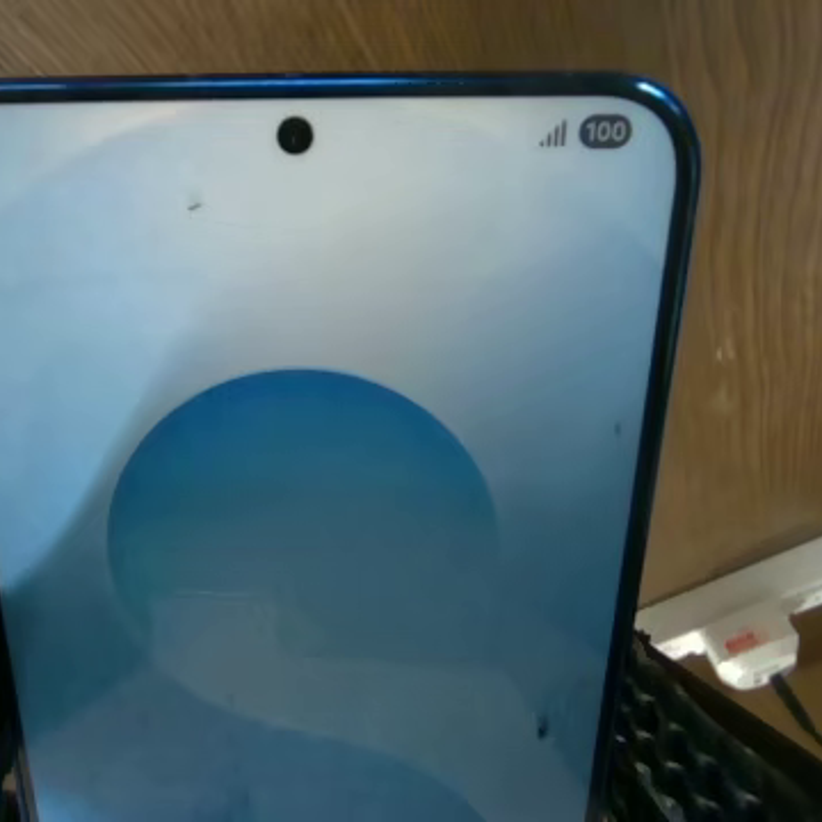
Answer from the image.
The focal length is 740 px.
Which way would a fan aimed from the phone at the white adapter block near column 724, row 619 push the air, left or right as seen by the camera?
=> right
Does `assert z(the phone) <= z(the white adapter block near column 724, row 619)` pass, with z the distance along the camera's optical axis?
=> yes
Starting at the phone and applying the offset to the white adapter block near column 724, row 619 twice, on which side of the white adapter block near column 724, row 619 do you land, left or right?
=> right
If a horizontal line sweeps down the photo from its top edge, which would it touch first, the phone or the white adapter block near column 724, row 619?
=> the phone
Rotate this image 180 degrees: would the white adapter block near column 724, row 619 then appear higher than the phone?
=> yes
